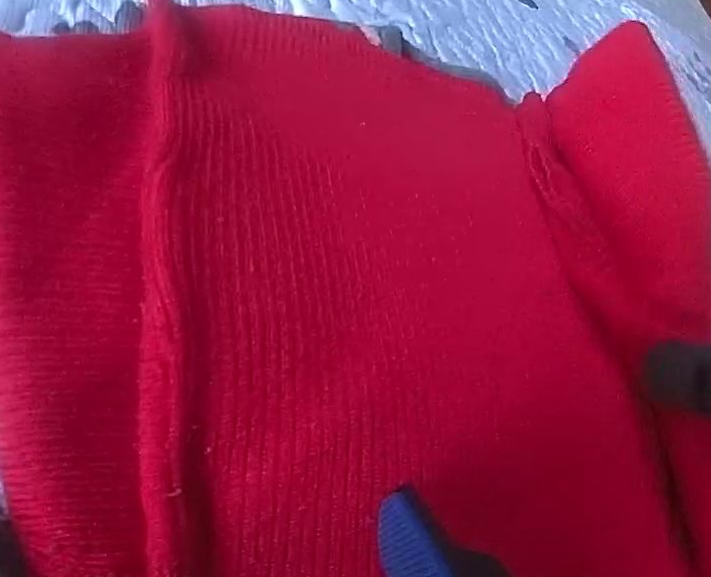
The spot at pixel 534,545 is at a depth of 16 centimetres.
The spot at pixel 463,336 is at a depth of 18 centimetres.
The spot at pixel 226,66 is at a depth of 19 centimetres.
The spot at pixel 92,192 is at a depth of 13 centimetres.
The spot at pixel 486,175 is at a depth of 23 centimetres.
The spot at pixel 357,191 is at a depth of 19 centimetres.
